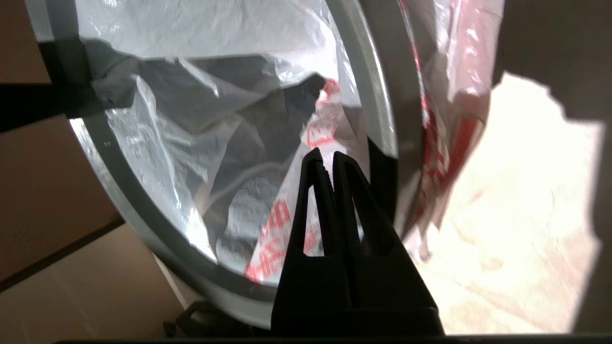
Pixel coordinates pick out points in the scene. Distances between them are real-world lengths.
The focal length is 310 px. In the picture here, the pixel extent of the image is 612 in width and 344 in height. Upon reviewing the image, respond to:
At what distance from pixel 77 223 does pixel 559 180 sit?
85.5cm

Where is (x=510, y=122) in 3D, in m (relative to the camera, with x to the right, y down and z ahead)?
(0.207, -0.052, 0.311)

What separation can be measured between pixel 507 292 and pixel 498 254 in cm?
6.1

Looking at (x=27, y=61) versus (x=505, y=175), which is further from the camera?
(x=27, y=61)

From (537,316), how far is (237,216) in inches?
16.39

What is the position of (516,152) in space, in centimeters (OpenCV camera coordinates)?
(21.9, -2.1, 32.0)

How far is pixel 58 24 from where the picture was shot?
0.196m

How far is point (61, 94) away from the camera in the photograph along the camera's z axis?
0.682 feet

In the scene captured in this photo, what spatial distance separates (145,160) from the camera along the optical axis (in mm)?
225

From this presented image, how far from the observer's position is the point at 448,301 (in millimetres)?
458

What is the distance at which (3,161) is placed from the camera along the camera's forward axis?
519mm

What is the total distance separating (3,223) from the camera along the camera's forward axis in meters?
0.554

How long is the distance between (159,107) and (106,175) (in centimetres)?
6.7

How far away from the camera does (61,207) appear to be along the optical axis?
24.81 inches

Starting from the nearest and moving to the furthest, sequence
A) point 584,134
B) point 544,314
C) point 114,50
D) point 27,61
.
point 114,50 < point 584,134 < point 544,314 < point 27,61

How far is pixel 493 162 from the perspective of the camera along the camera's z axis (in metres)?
0.337

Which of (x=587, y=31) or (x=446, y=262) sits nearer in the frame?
(x=587, y=31)

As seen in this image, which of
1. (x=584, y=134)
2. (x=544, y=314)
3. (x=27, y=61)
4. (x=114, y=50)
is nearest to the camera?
(x=114, y=50)

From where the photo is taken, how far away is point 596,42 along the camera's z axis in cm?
25.3

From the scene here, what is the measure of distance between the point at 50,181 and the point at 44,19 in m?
0.527

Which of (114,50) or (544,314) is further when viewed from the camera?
(544,314)

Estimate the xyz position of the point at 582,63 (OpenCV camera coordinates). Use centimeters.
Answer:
(23.8, -9.5, 26.3)

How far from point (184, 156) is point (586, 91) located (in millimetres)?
344
